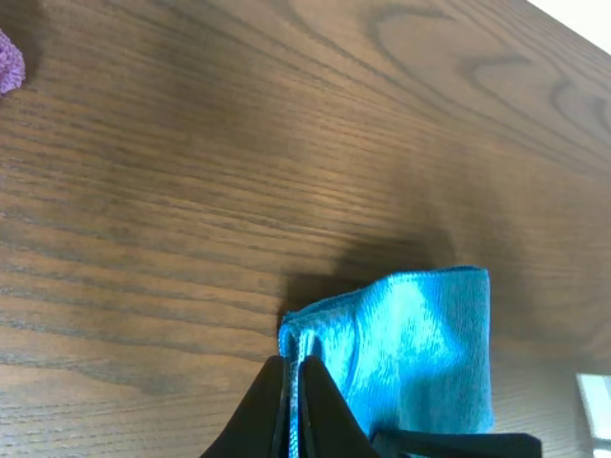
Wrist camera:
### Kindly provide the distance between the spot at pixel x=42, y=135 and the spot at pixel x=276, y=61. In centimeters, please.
It's about 13.9 cm.

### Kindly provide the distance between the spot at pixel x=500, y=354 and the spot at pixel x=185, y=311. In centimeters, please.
It's about 26.8 cm.

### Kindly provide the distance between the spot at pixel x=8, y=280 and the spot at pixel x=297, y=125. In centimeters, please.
It's about 17.5 cm.

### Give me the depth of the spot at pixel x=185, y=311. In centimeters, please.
The camera is 21.3 cm from the spot at pixel x=185, y=311.

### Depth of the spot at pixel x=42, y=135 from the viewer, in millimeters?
It's about 185 mm away.

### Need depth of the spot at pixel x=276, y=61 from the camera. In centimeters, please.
That's 25.6 cm.

